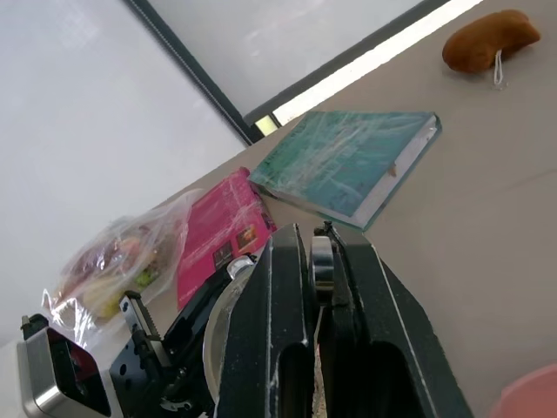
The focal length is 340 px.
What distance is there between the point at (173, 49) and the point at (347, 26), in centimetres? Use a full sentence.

The distance from the point at (173, 49) to the point at (347, 26) is 40 centimetres.

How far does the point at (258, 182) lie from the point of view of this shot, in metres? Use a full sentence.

The point at (258, 182) sits 0.54 metres from the camera.

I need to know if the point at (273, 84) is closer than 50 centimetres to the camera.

no

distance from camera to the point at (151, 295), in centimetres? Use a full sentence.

The estimated depth of the point at (151, 295) from the camera is 48 centimetres.

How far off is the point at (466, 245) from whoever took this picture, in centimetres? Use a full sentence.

The distance from the camera to the point at (466, 245) is 30 centimetres.

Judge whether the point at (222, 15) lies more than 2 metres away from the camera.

no

